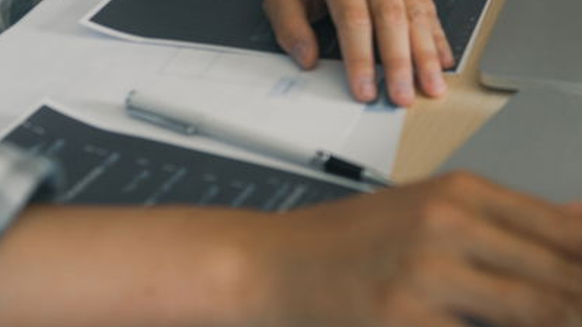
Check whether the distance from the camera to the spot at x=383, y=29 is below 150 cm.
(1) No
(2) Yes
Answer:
(2) Yes
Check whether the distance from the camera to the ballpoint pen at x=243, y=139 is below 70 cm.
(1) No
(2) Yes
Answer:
(1) No
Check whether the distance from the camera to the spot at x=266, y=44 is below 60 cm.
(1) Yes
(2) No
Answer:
(2) No
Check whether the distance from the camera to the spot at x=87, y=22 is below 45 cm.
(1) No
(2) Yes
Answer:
(1) No
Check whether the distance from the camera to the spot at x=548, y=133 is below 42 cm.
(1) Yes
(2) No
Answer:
(2) No
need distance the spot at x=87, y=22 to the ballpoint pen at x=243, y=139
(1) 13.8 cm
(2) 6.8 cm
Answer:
(1) 13.8 cm
